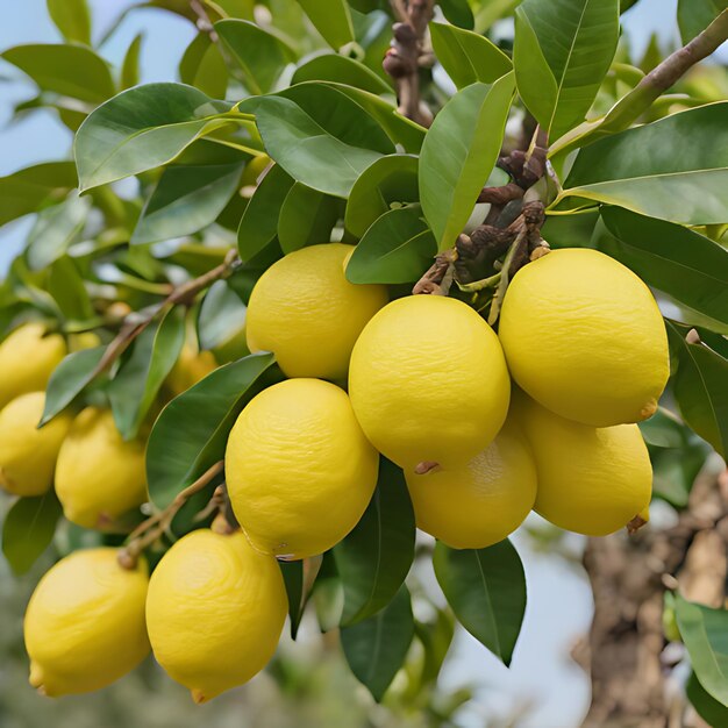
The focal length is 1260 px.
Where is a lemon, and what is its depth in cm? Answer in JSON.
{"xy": [298, 468], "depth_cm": 49.7}
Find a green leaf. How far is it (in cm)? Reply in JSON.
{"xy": [462, 155], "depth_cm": 50.1}
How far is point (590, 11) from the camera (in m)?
0.52
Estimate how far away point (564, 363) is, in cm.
48.0
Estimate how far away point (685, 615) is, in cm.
74.7
